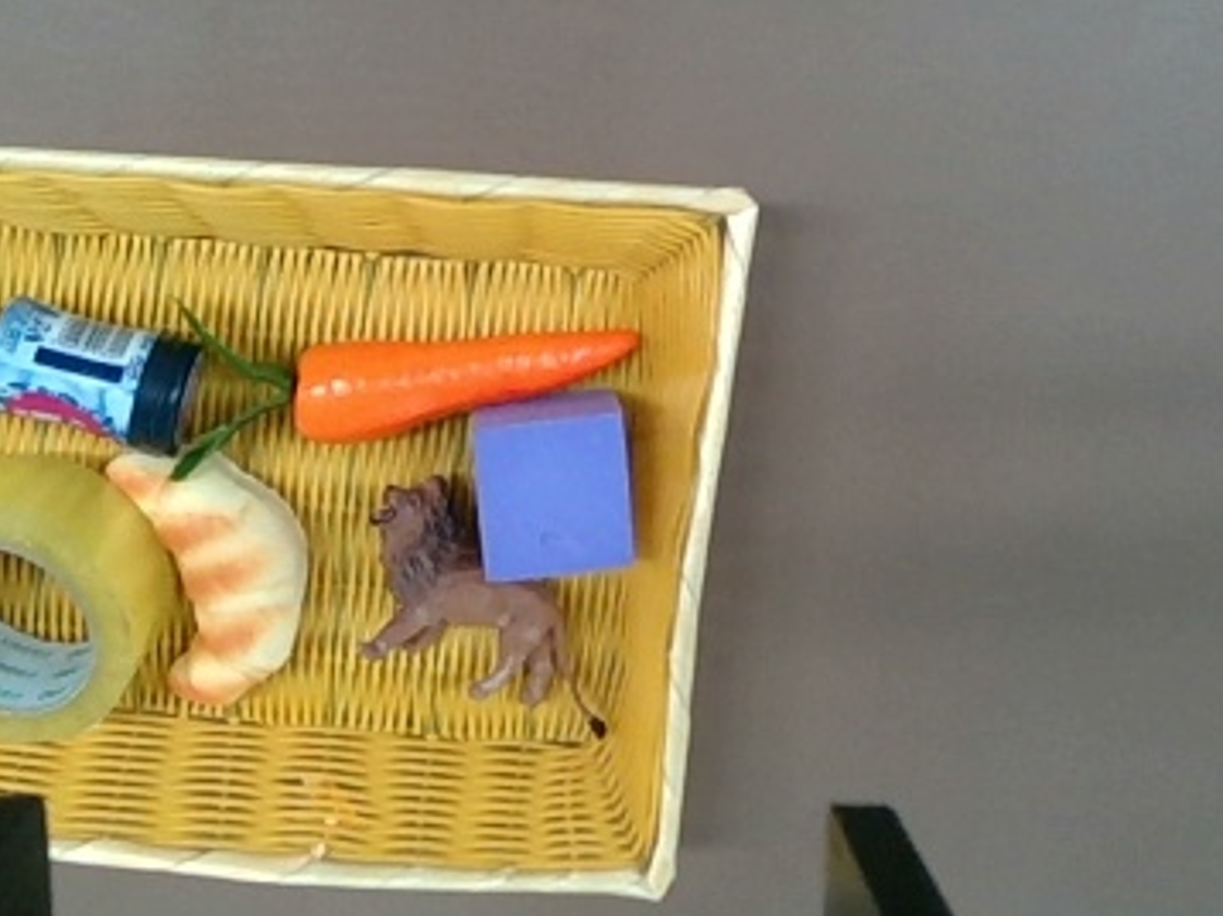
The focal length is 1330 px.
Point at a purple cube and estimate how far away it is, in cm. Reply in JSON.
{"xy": [555, 510], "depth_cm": 51.3}
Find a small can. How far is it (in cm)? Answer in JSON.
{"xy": [56, 367], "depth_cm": 51.8}
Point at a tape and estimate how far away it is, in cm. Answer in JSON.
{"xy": [1, 681], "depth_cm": 55.5}
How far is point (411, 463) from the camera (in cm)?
56.9
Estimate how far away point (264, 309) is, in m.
0.558
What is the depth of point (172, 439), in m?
0.528
